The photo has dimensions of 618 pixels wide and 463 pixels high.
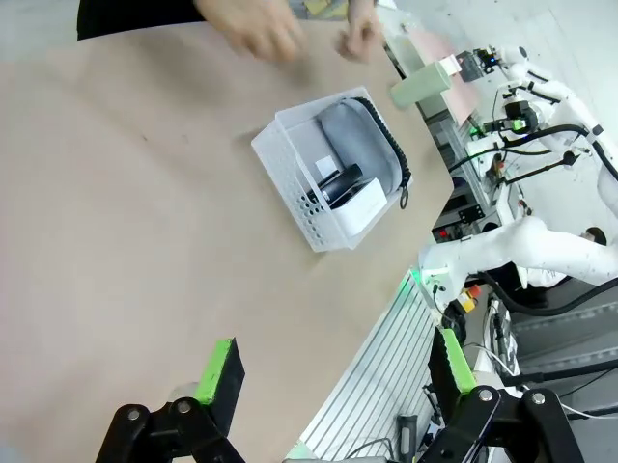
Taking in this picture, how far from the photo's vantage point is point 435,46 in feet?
6.217

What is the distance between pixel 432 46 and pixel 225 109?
1.903 m

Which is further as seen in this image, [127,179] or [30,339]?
[127,179]

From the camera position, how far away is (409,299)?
0.965m

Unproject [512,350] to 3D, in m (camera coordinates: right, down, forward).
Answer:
(0.858, 0.481, 1.258)

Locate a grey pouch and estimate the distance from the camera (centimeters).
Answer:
[349,145], 60.9 centimeters

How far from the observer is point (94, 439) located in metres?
0.254

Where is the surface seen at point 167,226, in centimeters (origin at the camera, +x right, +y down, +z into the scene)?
(-16.0, -1.2, 37.6)

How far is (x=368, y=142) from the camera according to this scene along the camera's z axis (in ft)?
1.969

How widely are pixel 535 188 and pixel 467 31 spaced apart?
155.6 cm

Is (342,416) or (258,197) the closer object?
(258,197)

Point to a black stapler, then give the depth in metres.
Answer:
(341, 184), 0.556 metres

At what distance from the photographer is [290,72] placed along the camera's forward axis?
605 mm

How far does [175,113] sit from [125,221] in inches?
6.46

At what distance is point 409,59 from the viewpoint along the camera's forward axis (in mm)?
1833

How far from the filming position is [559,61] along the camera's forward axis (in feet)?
6.891

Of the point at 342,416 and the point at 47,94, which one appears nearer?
the point at 47,94

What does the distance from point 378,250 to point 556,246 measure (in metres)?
0.495

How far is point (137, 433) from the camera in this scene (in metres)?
0.081
